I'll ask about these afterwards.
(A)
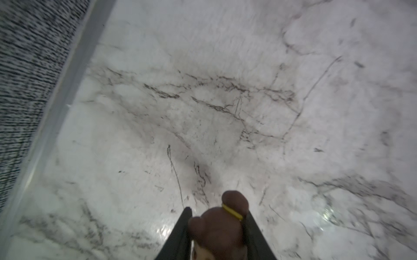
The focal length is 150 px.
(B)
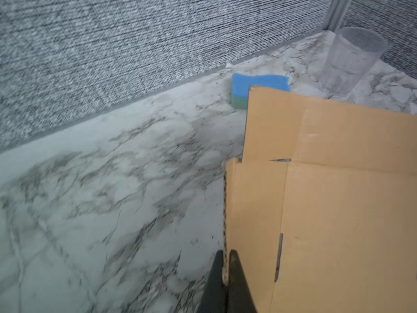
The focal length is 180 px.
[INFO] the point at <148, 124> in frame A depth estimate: 123 mm.
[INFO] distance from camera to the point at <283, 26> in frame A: 120 mm.
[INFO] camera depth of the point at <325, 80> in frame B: 337 mm.
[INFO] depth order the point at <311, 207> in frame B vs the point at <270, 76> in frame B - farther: The point at <270, 76> in frame B.
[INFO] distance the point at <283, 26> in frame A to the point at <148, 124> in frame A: 135 mm.
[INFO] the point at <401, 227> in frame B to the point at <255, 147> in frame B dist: 168 mm.
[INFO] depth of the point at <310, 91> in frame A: 123 mm.
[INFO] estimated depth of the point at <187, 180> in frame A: 126 mm.
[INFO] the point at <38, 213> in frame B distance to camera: 255 mm.
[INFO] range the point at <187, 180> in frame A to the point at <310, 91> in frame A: 125 mm.
